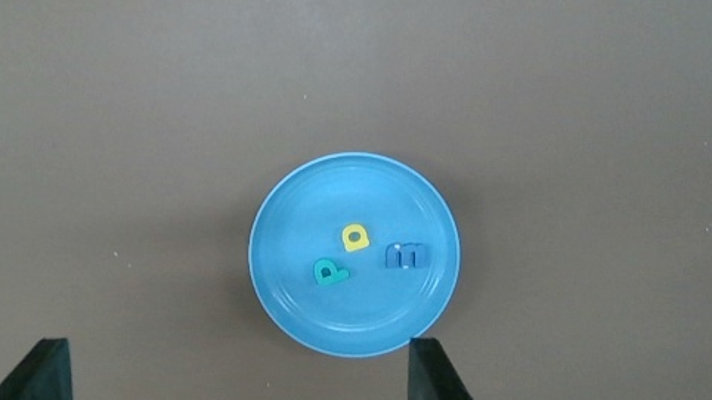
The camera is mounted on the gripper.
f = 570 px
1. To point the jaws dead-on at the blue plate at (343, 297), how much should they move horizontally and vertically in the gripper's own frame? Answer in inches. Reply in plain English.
To center the blue plate at (343, 297) on the tool axis, the gripper moves 2.9 in right and 5.1 in down.
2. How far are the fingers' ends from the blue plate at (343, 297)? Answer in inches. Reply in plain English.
From the fingertips, the distance to the blue plate at (343, 297) comes to 16.2 in.
